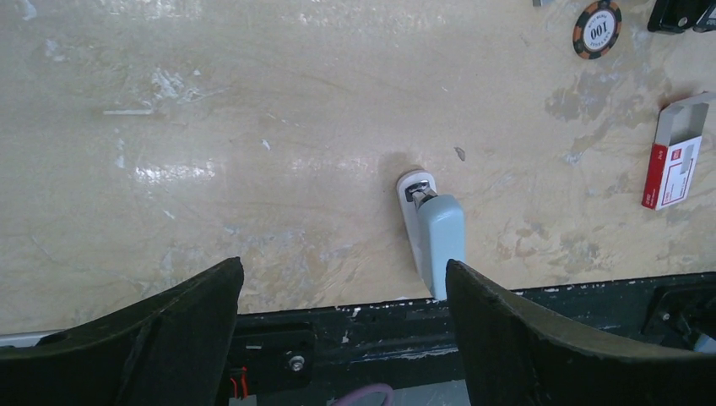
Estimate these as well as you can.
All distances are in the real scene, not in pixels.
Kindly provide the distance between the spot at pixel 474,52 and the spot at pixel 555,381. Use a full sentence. A straight line from the spot at pixel 474,52 to the spot at pixel 555,381 would be 0.237 m long.
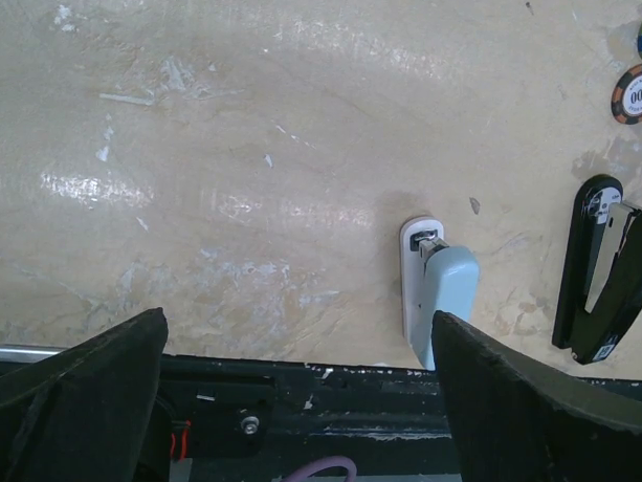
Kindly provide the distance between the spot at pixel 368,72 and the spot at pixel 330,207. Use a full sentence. A straight line from the spot at pixel 368,72 to the spot at pixel 330,207 would be 0.084 m long.
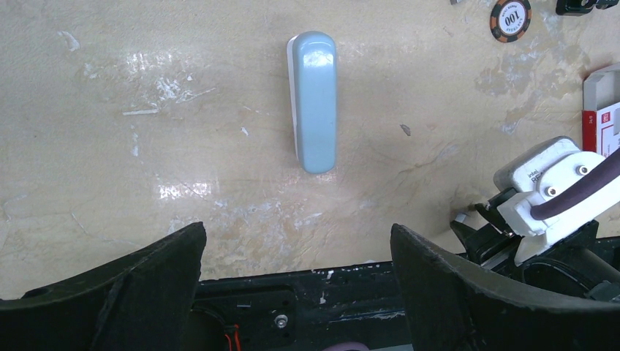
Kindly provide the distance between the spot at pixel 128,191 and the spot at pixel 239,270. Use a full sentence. A straight line from the spot at pixel 128,191 to the spot at pixel 239,270 would be 0.122 m long.
